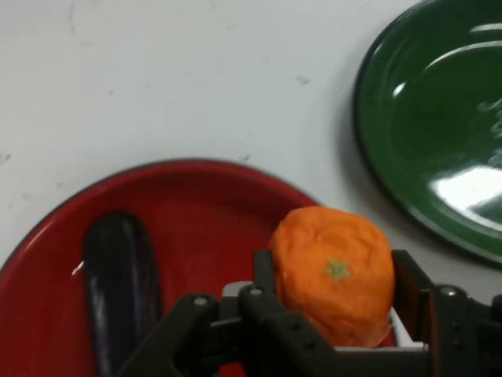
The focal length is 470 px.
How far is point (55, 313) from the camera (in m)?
0.308
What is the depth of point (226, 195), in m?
0.315
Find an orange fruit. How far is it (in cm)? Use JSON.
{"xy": [333, 271], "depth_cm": 15.7}
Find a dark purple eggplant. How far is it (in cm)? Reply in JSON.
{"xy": [121, 290], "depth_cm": 27.3}
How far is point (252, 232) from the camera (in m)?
0.311
